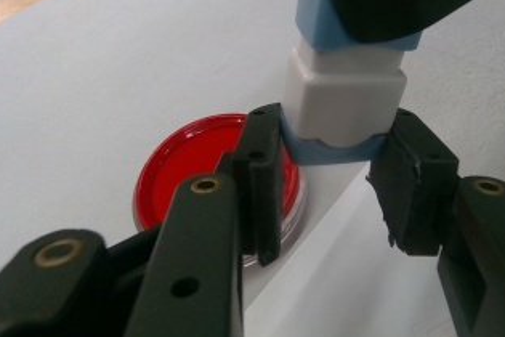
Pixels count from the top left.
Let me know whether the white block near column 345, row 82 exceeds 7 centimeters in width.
No
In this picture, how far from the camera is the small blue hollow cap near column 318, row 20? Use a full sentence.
Along the camera's viewing axis, the small blue hollow cap near column 318, row 20 is 7.6 centimeters out.
